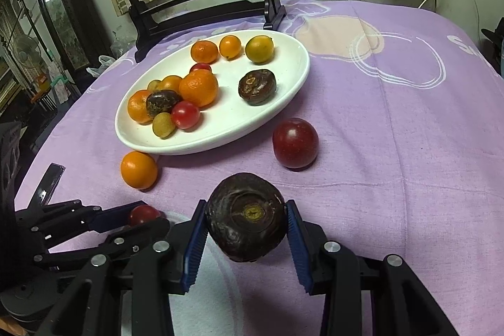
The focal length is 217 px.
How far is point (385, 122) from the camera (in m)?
0.177
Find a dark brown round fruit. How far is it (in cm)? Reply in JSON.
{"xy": [246, 220], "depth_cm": 10.2}
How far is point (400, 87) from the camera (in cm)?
19.4
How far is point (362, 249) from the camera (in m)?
0.120
